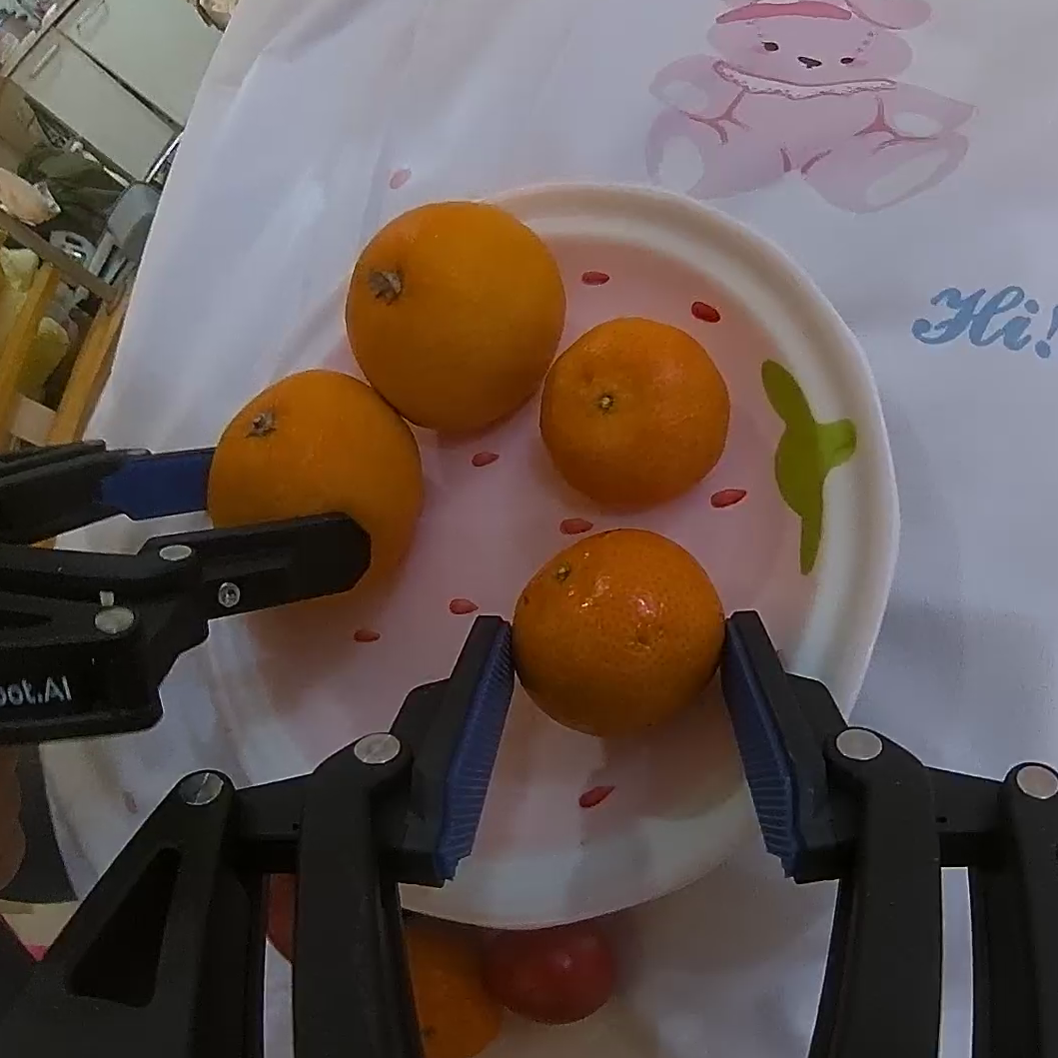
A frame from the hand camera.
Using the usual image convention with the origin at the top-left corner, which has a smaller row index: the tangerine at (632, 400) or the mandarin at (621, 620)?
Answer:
the tangerine
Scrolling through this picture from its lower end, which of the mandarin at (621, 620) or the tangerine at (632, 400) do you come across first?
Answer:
the mandarin
